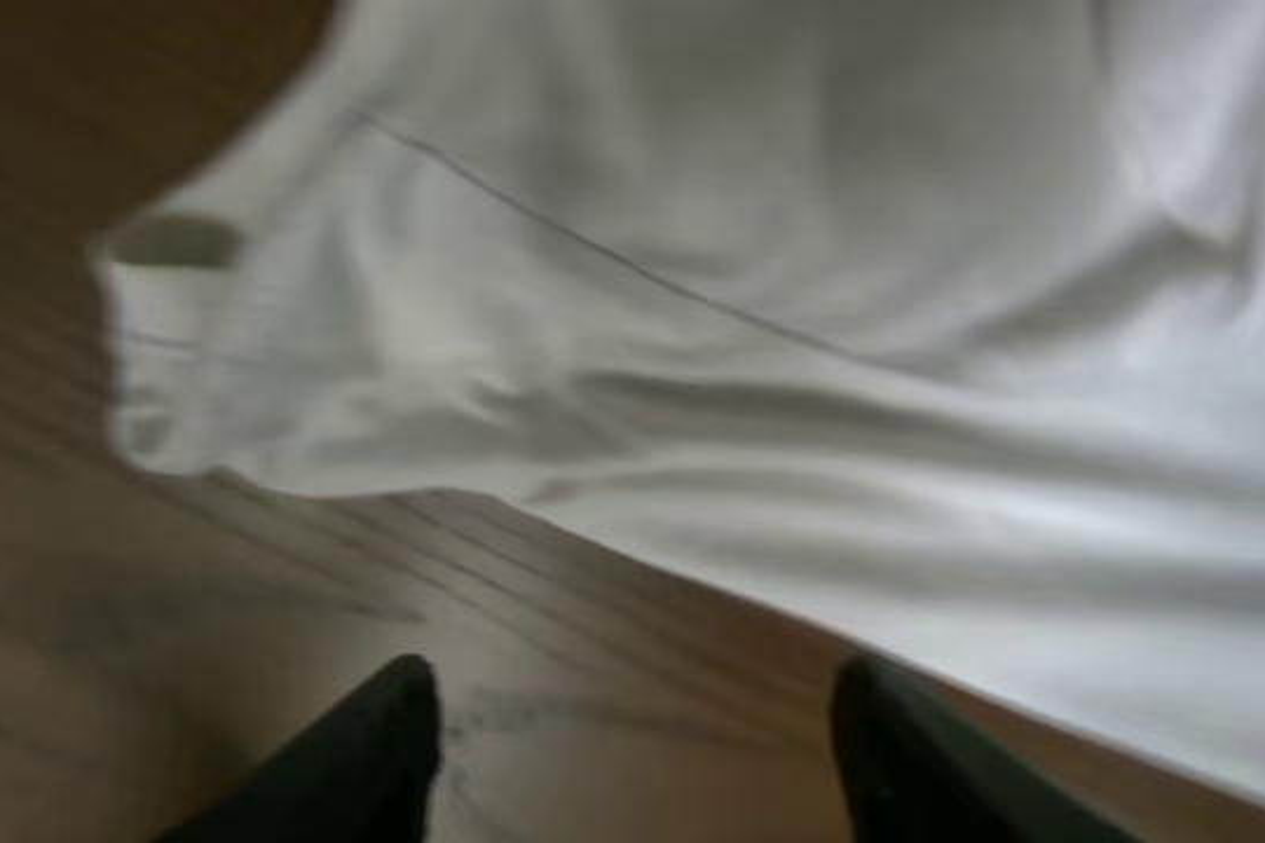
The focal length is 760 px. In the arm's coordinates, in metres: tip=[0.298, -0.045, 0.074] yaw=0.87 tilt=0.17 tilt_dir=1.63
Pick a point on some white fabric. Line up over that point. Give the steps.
White fabric: pixel (863, 293)
Going straight down, the gripper lands at: (592, 466)
Offset right in the image ≈ 0.059 m
Offset up in the image ≈ 0.035 m
Image right, in the arm's axes = (cos(yaw), sin(yaw)) = (cos(0.87), sin(0.87)) = (0.645, 0.764)
Image up, in the arm's axes = (-sin(yaw), cos(yaw)) = (-0.764, 0.645)
Move = offset right · image right + offset up · image up = 0.059 · (0.645, 0.764) + 0.035 · (-0.764, 0.645) = (0.011, 0.068) m
Target = tip + move = (0.298, -0.045) + (0.011, 0.068) = (0.309, 0.023) m
Distance to move = √(0.011² + 0.068²) = 0.069 m
Lined up already (within 0.02 m)? 0.069 ≥ 0.02, so no
